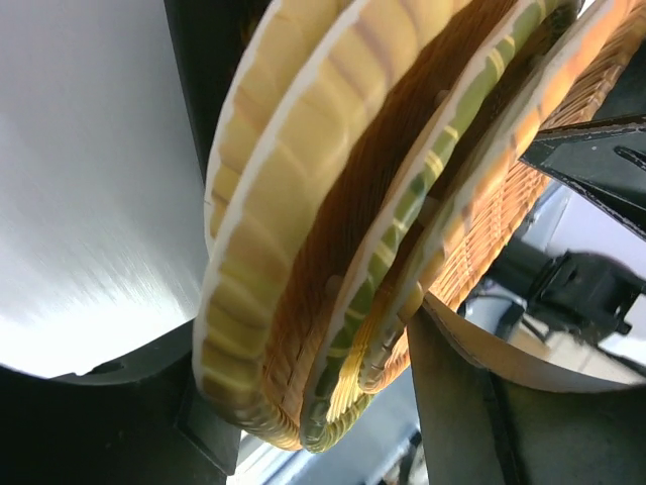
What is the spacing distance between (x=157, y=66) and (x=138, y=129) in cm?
1.9

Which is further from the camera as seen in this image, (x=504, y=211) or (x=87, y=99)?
(x=504, y=211)

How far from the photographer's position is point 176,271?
0.16 meters

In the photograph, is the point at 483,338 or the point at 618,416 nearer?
the point at 618,416

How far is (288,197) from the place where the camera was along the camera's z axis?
7.4cm

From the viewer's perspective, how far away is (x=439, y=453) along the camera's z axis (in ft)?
0.33

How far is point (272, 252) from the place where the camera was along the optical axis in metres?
0.08

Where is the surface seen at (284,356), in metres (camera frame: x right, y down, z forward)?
(-0.012, 0.032, 0.111)

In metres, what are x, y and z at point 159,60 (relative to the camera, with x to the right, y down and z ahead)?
(-0.048, -0.052, 0.111)

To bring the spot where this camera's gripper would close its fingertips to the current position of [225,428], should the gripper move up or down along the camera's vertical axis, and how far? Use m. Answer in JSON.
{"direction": "down", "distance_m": 0.029}

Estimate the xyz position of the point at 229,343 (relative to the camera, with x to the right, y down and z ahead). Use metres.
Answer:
(-0.021, 0.021, 0.083)

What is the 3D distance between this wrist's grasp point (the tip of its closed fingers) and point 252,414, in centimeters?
6.1

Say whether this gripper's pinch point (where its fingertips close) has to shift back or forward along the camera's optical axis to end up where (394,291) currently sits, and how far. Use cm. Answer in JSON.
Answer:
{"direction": "back", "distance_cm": 3.9}

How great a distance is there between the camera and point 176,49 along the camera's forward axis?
112 mm

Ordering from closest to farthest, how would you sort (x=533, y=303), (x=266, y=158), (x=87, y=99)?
(x=266, y=158) < (x=87, y=99) < (x=533, y=303)

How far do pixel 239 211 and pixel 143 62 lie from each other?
65 mm

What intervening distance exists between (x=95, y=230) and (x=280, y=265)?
0.08 m

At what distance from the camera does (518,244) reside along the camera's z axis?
1.505 feet

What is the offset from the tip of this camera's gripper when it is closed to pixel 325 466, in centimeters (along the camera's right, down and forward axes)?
(-0.4, 24.7, 31.9)

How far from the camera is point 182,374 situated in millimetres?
74

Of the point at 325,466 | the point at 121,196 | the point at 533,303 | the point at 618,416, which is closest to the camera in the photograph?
the point at 618,416

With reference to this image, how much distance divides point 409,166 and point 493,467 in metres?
0.06

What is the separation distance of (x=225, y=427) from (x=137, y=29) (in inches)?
4.19

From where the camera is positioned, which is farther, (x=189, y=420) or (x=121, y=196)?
(x=121, y=196)

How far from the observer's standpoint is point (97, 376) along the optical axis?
0.211 feet

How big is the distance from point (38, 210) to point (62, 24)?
49 mm

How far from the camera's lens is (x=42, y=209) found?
4.31 inches
